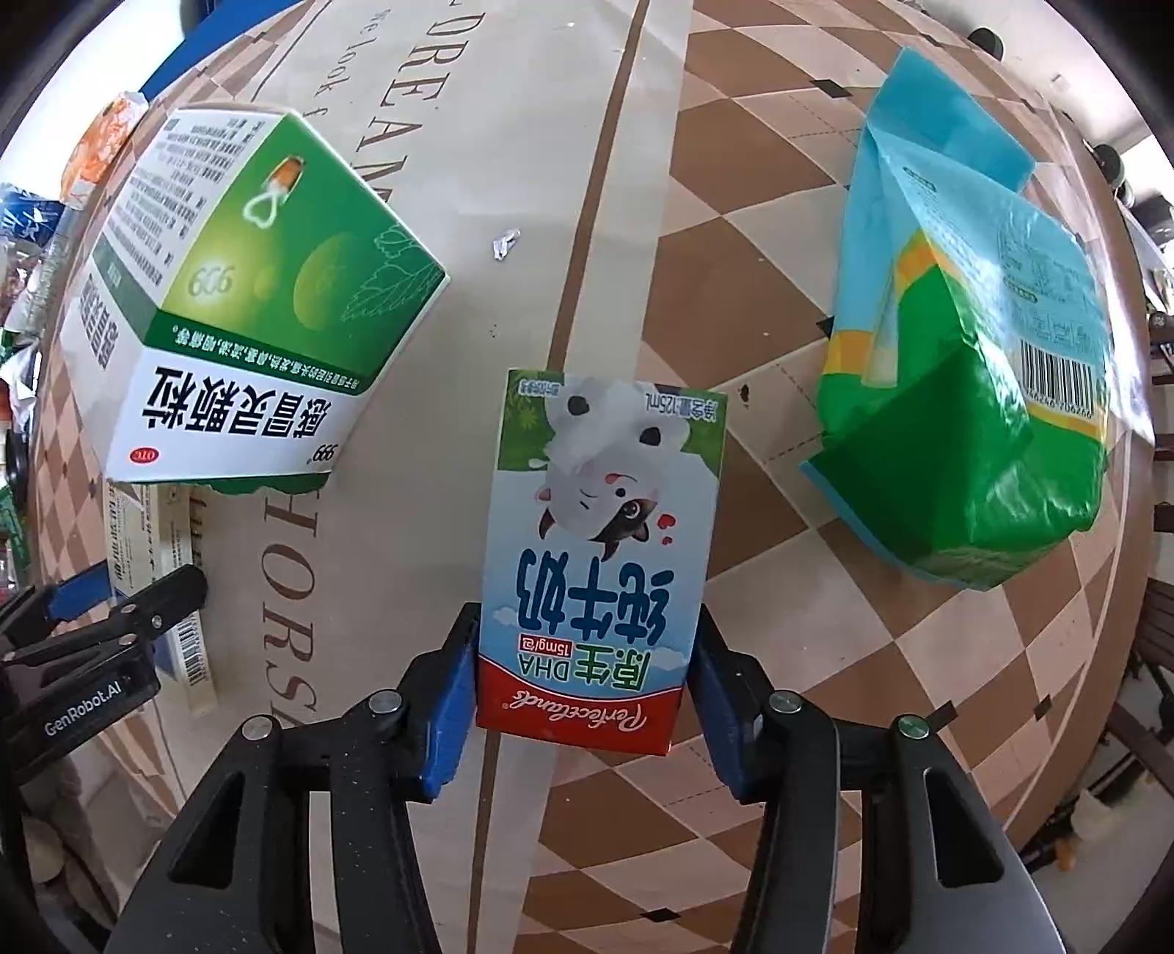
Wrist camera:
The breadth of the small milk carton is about 49 mm.
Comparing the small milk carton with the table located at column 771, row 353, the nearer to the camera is the small milk carton.
